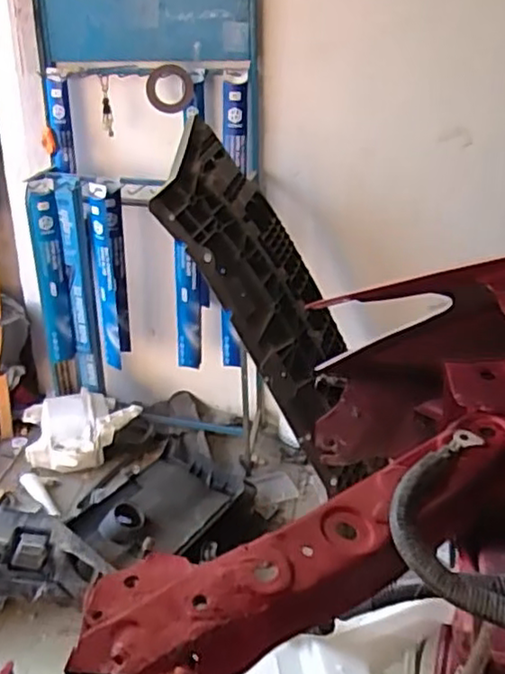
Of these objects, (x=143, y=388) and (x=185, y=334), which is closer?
(x=185, y=334)

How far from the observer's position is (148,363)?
81.46 inches

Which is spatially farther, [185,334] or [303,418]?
[185,334]

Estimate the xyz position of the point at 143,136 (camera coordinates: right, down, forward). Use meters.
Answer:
(-0.292, -0.541, 1.678)

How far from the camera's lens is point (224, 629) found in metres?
0.357

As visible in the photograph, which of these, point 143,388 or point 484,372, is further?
point 143,388

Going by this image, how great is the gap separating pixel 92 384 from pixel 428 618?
60.25 inches

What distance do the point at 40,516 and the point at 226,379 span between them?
70.7cm

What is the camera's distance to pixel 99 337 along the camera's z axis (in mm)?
1903

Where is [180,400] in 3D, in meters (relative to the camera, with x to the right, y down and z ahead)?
(-0.237, 0.200, 2.134)

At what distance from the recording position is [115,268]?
1734 mm

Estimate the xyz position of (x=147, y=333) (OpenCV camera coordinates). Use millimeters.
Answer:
(-332, -15, 2032)

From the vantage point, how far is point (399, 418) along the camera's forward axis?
688mm

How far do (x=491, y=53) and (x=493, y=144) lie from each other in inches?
8.45

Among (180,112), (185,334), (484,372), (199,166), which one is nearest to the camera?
(484,372)

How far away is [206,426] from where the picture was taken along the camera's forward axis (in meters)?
2.045

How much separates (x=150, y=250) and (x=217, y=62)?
596mm

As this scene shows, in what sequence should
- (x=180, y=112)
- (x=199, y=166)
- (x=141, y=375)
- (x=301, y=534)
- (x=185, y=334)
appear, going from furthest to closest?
(x=141, y=375), (x=185, y=334), (x=180, y=112), (x=199, y=166), (x=301, y=534)

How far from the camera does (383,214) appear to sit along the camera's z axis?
5.657 ft

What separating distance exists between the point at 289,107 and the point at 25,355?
45.08 inches

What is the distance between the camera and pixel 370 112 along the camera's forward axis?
1.661 metres

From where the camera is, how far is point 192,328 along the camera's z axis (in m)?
1.804

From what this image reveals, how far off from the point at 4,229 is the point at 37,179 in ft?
1.378
